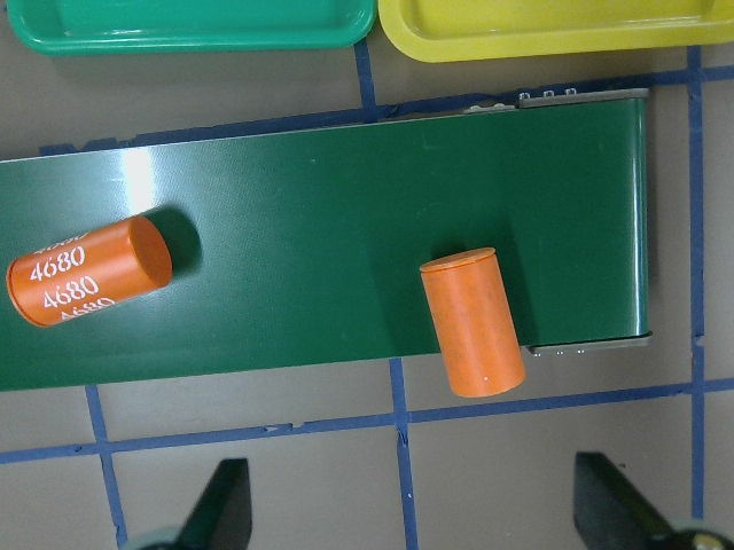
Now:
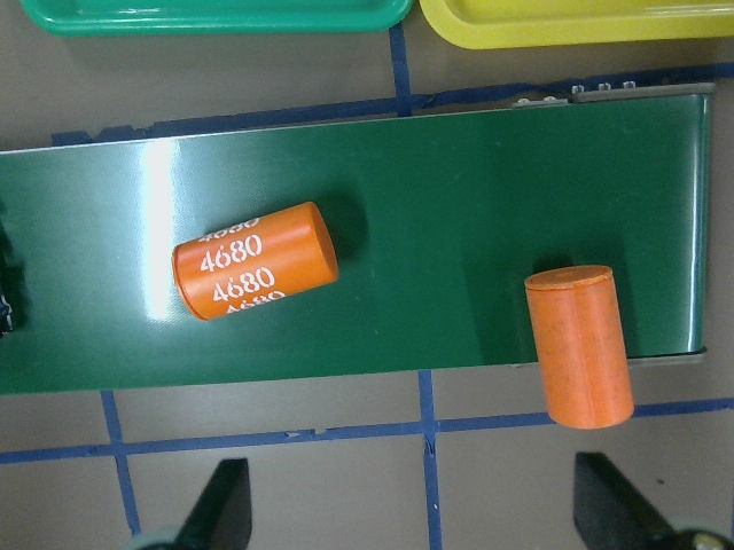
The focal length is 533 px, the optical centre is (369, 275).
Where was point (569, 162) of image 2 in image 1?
[517, 162]
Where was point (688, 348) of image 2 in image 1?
[633, 333]
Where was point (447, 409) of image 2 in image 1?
[418, 400]
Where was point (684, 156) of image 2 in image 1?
[621, 155]
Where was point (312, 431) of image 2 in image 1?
[290, 425]
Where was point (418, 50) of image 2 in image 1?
[381, 65]
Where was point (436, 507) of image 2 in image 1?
[410, 497]
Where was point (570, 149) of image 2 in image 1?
[518, 151]
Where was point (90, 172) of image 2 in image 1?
[75, 179]
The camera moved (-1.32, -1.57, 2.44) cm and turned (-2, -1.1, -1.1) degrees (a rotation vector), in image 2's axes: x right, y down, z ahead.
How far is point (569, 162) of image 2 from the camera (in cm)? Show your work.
In image 1: (517, 162)
Lens distortion: small
Without the rotation = (517, 162) rotated by (2, 1.1, 1.1) degrees = (532, 145)
Disparity in x = 532 − 569 = -37 px
Pixels from centre = 532 − 369 = 163 px
Depth = (focal length × move right − pixels from centre × move ahead) / disparity = (533 × (-1.32) − 163 × 2.44) / (-37) = (-703.56 − 397.72) / (-37) = -1101.28 / (-37) = 29.8 cm
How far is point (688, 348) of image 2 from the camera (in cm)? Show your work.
In image 1: (633, 333)
Lens distortion: small
Without the rotation = (633, 333) rotated by (2, 1.1, 1.1) degrees = (644, 320)
Disparity in x = 644 − 688 = -44 px
Pixels from centre = 644 − 369 = 275 px
Depth = (focal length × move right − pixels from centre × move ahead) / disparity = (533 × (-1.32) − 275 × 2.44) / (-44) = (-703.56 − 671) / (-44) = -1374.56 / (-44) = 31.2 cm
